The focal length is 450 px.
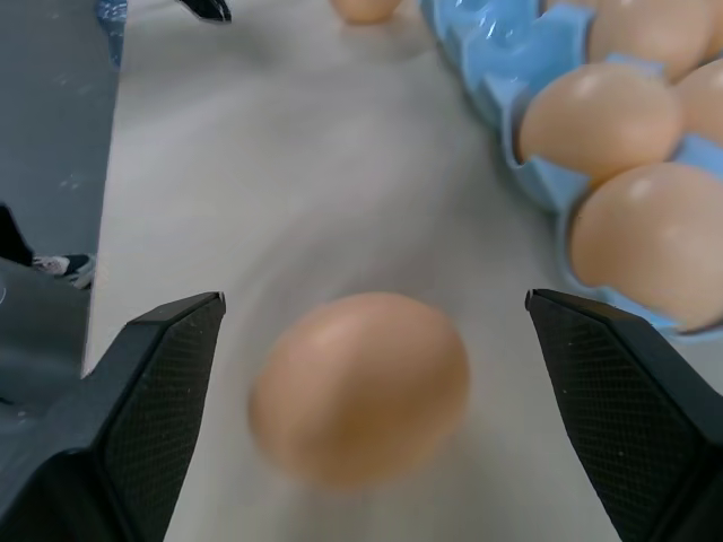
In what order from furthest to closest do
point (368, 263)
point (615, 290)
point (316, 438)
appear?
1. point (368, 263)
2. point (615, 290)
3. point (316, 438)

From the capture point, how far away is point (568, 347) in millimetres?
84

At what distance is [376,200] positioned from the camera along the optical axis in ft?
0.569

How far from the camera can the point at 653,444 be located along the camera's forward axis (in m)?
0.062

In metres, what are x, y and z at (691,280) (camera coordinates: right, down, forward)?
(0.085, 0.003, 0.111)

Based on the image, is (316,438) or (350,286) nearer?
(316,438)

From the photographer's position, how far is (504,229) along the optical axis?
0.161 metres

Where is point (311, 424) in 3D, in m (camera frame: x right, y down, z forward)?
(-0.009, 0.033, 0.095)

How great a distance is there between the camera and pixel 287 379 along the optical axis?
0.102 metres

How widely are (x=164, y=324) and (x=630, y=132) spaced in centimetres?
13.6

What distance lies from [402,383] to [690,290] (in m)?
0.078

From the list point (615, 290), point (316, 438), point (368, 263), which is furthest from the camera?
point (368, 263)

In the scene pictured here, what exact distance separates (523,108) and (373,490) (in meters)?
0.134

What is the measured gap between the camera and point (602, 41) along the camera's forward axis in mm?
174

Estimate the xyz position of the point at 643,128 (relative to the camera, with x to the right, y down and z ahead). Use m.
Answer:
(0.086, -0.042, 0.131)

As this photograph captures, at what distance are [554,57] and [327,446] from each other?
0.179 meters

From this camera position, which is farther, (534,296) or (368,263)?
(368,263)

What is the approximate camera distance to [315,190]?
0.178 metres

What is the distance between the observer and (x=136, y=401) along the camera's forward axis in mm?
61

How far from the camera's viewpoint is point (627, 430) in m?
0.067

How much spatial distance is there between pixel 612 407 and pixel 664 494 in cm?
1.3

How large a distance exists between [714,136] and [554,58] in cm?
7.0
